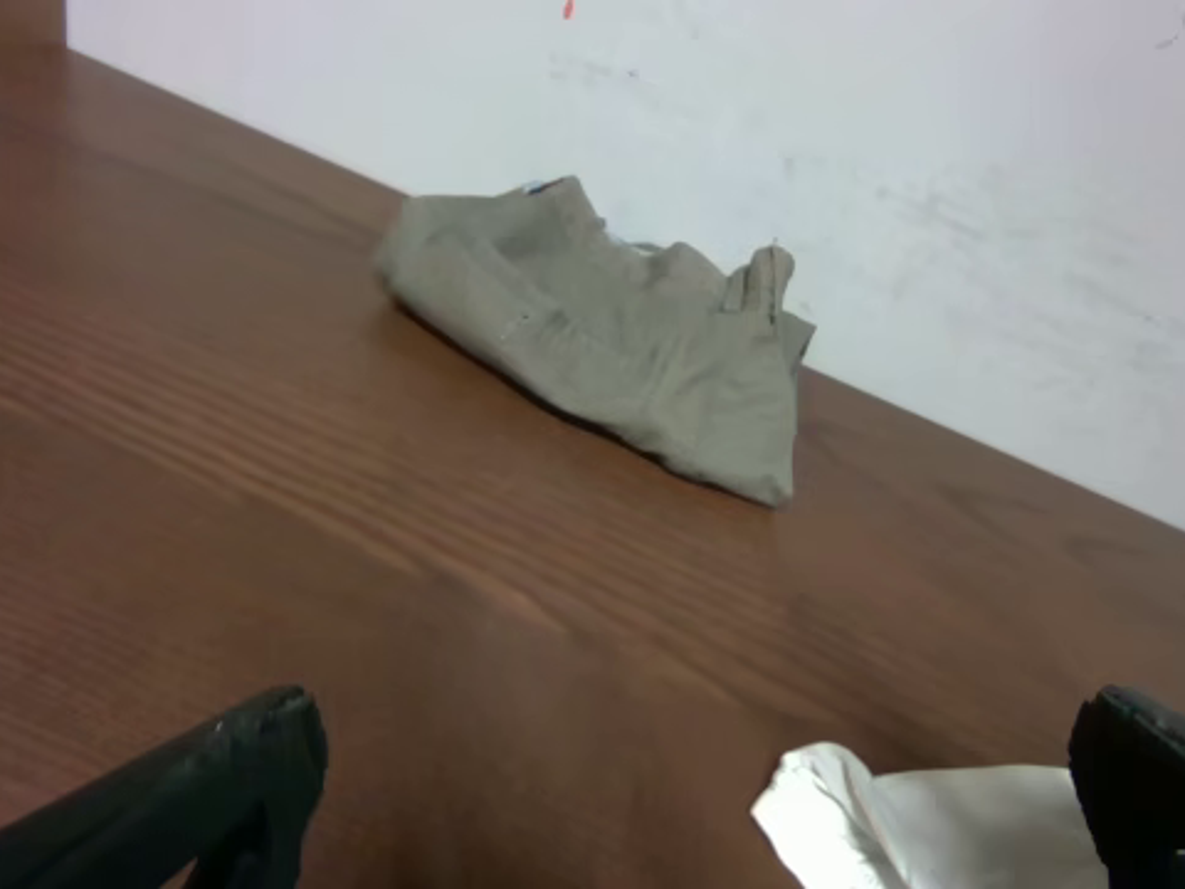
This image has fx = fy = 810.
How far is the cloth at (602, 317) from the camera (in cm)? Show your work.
Physical span ≈ 25.1 cm
Edges: (382, 241), (793, 383)
Span in pixels = sqrt((793 - 382)^2 + (383 - 241)^2) = 435 px
Depth = focal length * physical span / span in pixels = 810 * 25.1 / 435 = 46.7 cm
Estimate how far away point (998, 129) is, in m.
0.532
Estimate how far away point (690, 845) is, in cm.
27.1
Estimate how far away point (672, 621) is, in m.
0.355
